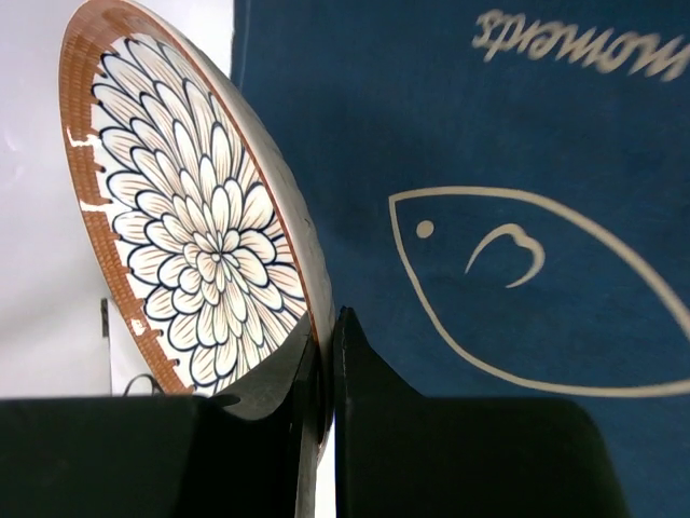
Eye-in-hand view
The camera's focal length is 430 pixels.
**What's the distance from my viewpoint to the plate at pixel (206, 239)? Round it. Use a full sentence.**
The range from the camera to the plate at pixel (206, 239) is 21 centimeters.

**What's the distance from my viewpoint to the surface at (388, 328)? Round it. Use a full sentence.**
The range from the camera to the surface at (388, 328) is 31 centimeters.

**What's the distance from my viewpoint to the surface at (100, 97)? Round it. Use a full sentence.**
The range from the camera to the surface at (100, 97) is 19 centimeters.

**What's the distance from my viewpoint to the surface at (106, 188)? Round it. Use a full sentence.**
The range from the camera to the surface at (106, 188) is 23 centimeters.

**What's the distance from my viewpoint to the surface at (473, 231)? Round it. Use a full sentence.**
The range from the camera to the surface at (473, 231) is 24 centimeters.

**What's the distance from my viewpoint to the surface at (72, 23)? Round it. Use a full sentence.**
The range from the camera to the surface at (72, 23) is 16 centimeters.

